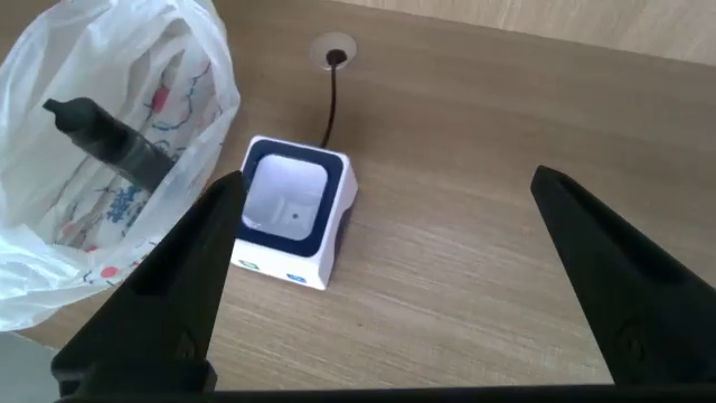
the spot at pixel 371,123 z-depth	40.7 centimeters
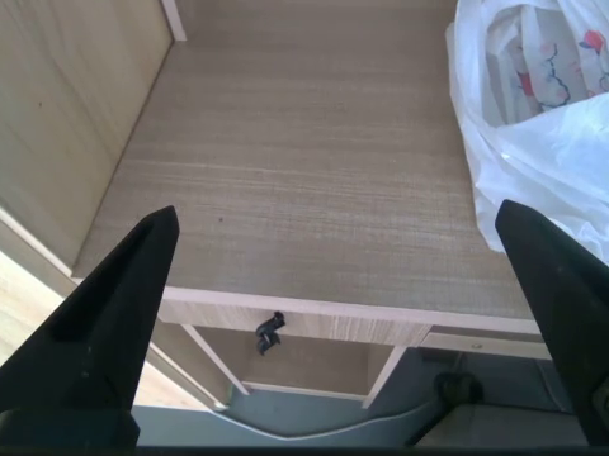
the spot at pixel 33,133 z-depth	28.3 centimeters
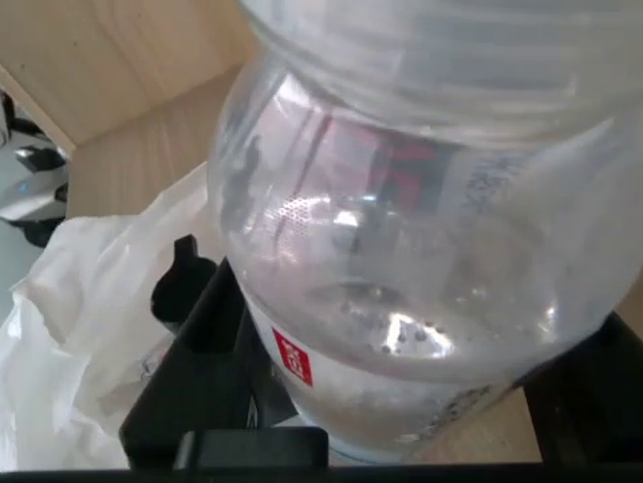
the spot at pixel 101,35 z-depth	52.6 centimeters
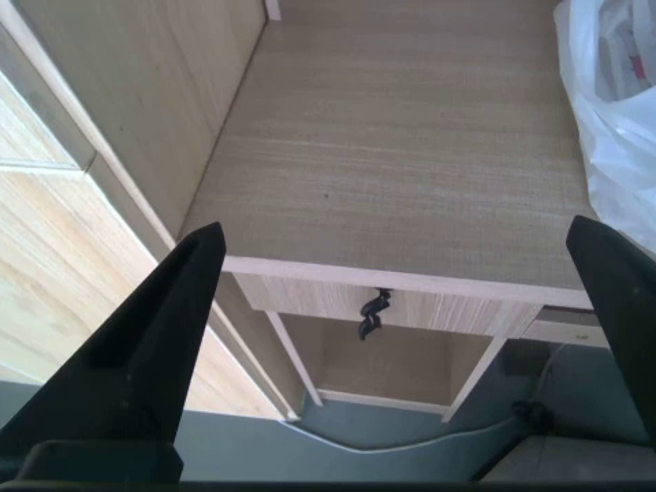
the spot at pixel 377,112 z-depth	43.2 centimeters
